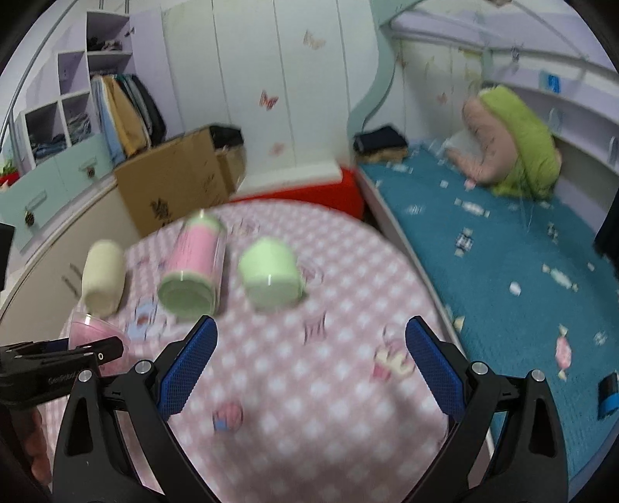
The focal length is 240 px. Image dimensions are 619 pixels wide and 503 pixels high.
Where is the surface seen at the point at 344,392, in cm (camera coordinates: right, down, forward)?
(2.7, 10.9, 16.1)

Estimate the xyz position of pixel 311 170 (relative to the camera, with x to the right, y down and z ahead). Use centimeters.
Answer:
(1.1, -51.4, 145.7)

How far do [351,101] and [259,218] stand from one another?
1.367m

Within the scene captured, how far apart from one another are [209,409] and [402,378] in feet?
0.532

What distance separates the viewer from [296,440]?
134 millimetres

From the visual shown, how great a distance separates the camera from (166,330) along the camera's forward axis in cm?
23.1

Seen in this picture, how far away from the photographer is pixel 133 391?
0.050m

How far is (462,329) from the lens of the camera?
0.461 meters

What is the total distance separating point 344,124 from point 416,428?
1649mm

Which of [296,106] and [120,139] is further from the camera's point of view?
[296,106]

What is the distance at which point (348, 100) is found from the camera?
132.8 cm

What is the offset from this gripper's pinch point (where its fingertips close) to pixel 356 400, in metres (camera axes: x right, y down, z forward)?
(0.035, 0.076, 0.025)

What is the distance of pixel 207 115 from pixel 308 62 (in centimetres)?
74.8

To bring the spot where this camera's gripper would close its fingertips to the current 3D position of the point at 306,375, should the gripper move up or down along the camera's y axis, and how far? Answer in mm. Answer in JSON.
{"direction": "down", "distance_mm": 65}

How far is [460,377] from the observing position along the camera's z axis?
60 mm

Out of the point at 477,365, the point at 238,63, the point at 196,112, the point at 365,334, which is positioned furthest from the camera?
the point at 196,112

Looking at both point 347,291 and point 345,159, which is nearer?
point 347,291

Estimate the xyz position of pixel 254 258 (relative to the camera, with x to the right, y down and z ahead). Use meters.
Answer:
(-0.051, 0.006, 0.220)

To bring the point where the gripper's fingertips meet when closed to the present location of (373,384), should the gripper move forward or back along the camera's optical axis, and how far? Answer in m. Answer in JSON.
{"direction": "forward", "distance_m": 0.033}

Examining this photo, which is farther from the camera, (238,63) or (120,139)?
(238,63)

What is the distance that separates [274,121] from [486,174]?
1312mm

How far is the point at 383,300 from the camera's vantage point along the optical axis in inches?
8.96

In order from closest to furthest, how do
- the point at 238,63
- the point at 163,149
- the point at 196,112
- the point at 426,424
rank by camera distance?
the point at 426,424 < the point at 163,149 < the point at 238,63 < the point at 196,112

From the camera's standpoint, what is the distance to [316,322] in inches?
8.67

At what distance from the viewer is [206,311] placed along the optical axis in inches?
9.04

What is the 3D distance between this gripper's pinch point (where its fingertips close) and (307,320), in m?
0.099

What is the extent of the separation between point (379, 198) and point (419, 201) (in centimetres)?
18.7
